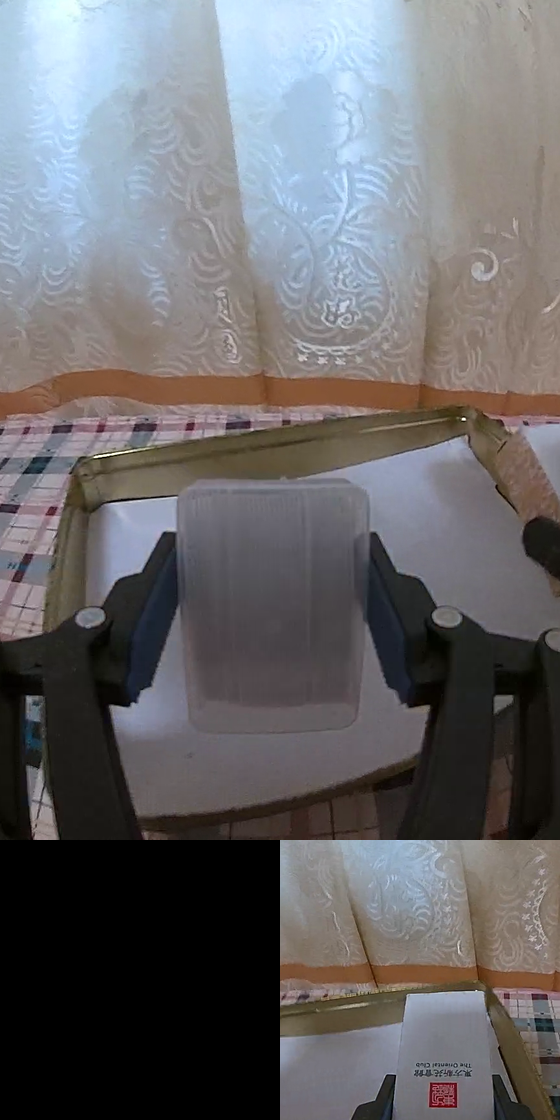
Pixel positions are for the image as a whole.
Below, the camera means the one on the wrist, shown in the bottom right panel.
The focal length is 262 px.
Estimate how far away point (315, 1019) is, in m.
0.260
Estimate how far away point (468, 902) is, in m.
0.279
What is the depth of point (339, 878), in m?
0.276
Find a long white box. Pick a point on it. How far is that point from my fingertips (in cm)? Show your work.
Where the fingertips would meet: at (443, 1087), depth ~ 12.9 cm
Long white box: at (445, 1061), depth ~ 10.9 cm
Ahead = object depth - fingertip depth = 10.9 - 12.9 = -2.0 cm
Right of the fingertips ~ 0.1 cm
Down from the fingertips ~ -1.7 cm
Straight-line distance = sqrt(ahead**2 + right**2 + down**2) = sqrt((-2.0)**2 + 0.1**2 + (-1.7)**2) = 2.6 cm
